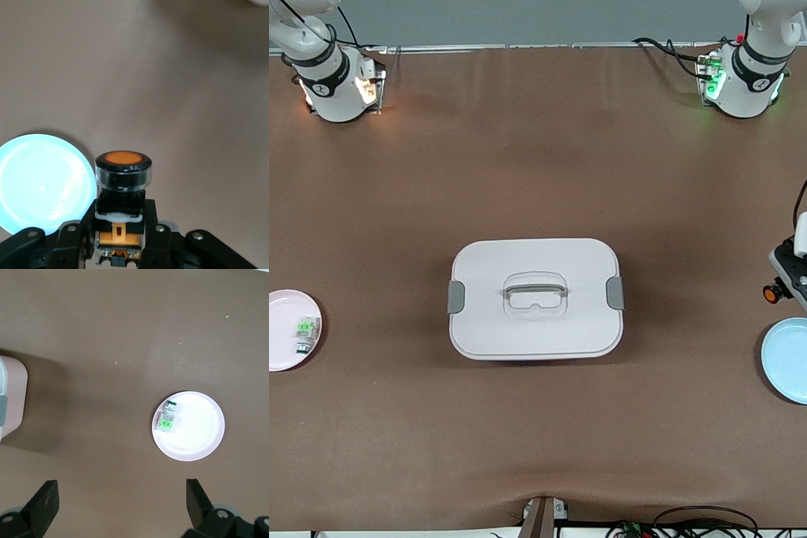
Q: Along the approach direction, how far must the gripper still advance to reach the pink plate at column 188, row 426 (cm)? Tell me briefly.
A: 40.3 centimetres from the fingertips.
Q: how far sideways is the pink plate at column 188, row 426 from the tool tip
Answer in cm. Tell me briefly.
A: Approximately 15.0 centimetres right.
